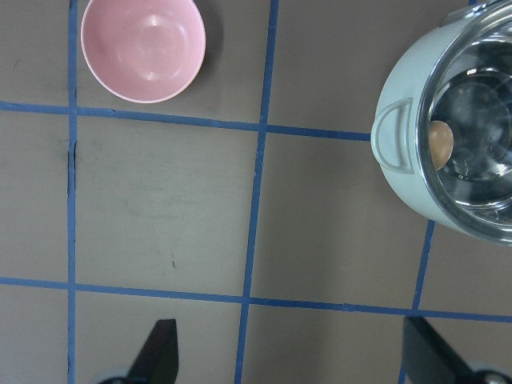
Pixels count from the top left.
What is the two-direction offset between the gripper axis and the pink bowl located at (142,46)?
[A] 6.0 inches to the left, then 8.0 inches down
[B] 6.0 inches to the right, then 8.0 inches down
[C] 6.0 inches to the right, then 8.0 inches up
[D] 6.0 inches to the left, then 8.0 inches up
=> D
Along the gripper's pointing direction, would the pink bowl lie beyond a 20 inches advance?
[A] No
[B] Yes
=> A
